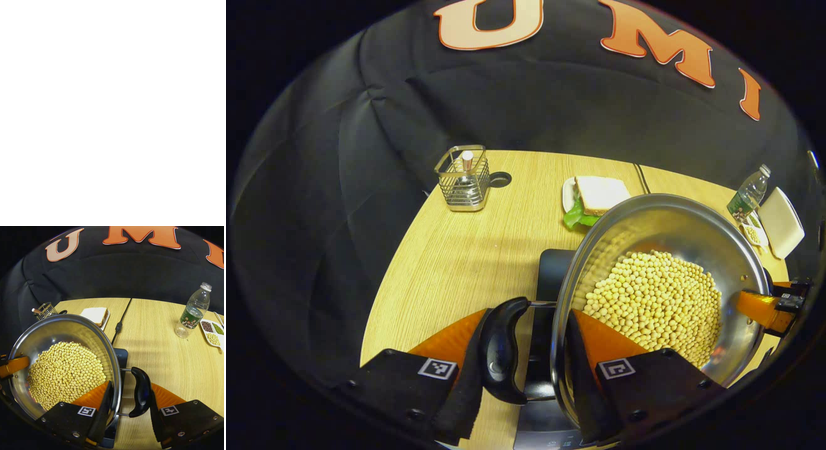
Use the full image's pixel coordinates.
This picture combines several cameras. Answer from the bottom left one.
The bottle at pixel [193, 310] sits 18.9 cm from the camera.
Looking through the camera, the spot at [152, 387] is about 11.0 cm away.
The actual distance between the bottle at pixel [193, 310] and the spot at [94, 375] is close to 28.7 cm.
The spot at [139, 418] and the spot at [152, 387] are 15.1 cm apart.
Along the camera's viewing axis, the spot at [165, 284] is 42.1 cm out.
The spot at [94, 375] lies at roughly 17.6 cm from the camera.
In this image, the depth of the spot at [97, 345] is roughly 17.6 cm.
